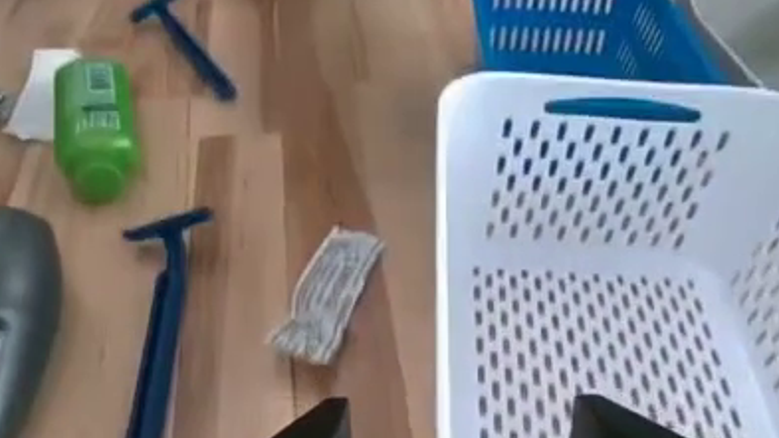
- To slide the green bottle located at <96, 137> toward the centre of the photo, which side of it should I push, right or left?
- left
- In the camera's view, shifting the gripper which way, left or right, would narrow the sideways gap to the green bottle located at <96, 137>?
- left
- Looking at a transparency of this image from its reverse side, is the white basket located at <690, 276> to the right or left?
- left
